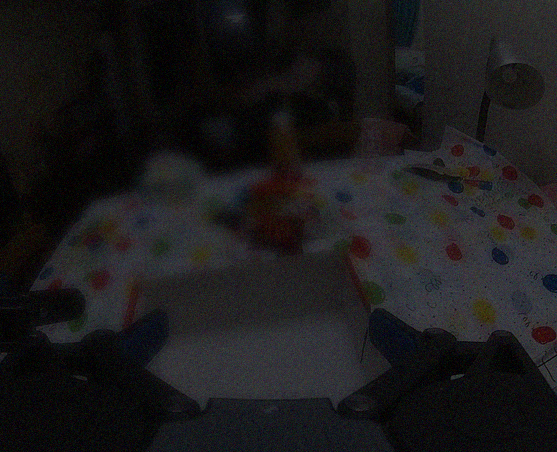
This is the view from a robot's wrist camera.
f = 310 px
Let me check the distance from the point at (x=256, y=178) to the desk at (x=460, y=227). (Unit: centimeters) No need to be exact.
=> 50
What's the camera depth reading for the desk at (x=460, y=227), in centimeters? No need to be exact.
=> 55
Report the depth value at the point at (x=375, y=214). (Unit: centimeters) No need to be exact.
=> 63
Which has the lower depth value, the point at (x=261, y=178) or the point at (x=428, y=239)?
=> point at (x=428, y=239)
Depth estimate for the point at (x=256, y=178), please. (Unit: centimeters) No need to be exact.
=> 80
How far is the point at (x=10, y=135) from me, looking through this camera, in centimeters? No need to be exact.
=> 212
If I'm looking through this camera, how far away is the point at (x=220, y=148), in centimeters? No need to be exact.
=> 275
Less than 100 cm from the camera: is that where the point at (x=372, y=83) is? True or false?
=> false
